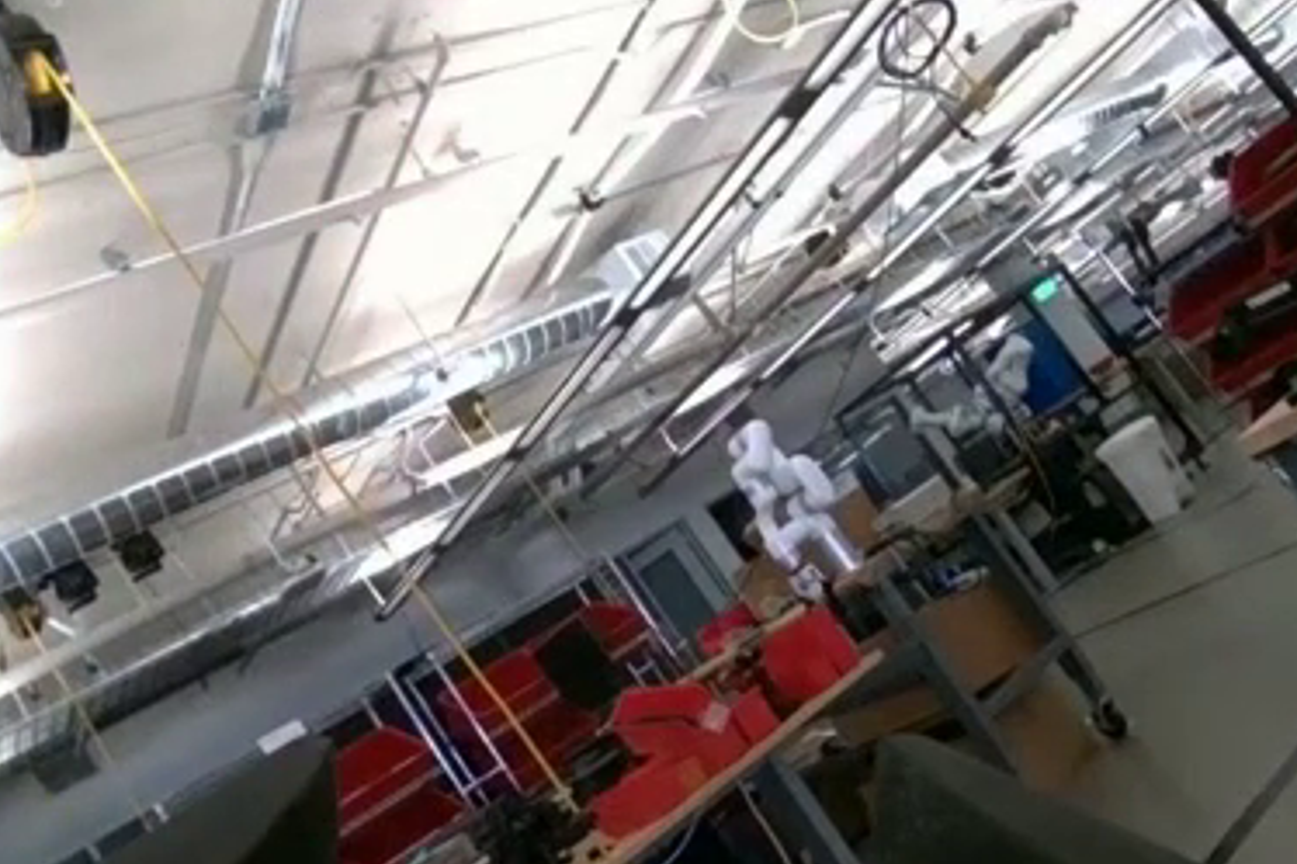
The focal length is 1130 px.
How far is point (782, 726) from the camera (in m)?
2.989
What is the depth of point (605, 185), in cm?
471.9
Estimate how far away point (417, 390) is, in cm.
483.2
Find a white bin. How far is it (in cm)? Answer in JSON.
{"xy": [1139, 459], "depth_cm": 536.8}
